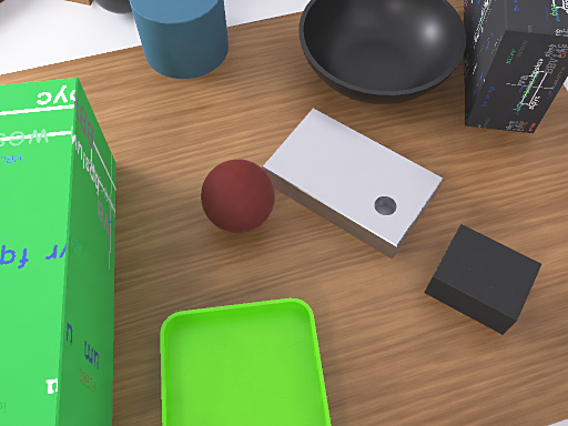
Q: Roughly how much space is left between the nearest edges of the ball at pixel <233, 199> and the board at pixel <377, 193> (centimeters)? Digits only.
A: 0.6
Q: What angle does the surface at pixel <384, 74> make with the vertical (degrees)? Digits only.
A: 90
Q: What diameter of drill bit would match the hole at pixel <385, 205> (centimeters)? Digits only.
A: 1.2
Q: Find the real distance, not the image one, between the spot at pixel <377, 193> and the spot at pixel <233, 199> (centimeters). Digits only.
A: 8.1
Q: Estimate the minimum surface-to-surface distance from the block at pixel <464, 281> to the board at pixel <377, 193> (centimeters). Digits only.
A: 2.1
